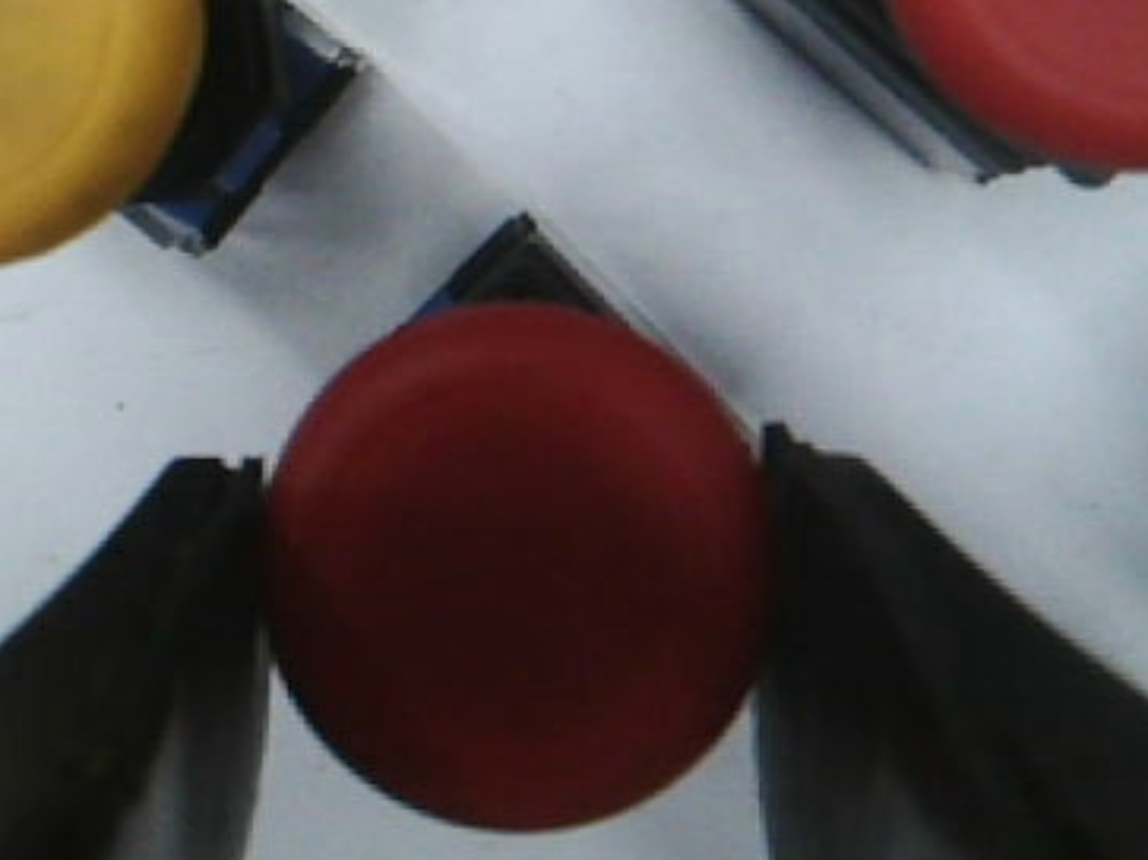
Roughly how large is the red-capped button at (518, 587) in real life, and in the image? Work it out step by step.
Physical size ≈ 3.8 cm
Endpoints: (518, 305), (518, 826)
Apparent size = 826 - 305 = 521 px
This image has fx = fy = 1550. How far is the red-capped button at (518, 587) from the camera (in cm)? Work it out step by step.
Depth = focal length × physical size / apparent size = 1550 × 3.8 / 521 = 11.3 cm
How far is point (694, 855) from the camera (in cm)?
18.7
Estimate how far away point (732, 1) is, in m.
0.183
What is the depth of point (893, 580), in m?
0.097
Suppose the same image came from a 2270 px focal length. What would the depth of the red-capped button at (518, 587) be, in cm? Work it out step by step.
Depth = focal length × physical size / apparent size = 2270 × 3.8 / 521 = 16.6 cm
